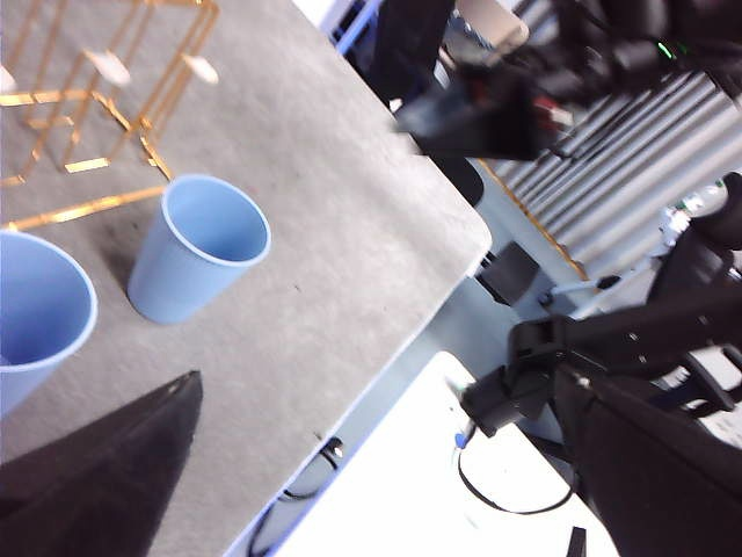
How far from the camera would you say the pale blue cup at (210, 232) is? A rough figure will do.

42 centimetres

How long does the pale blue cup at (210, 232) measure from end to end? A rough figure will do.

12 centimetres

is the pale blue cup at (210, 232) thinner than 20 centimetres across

yes

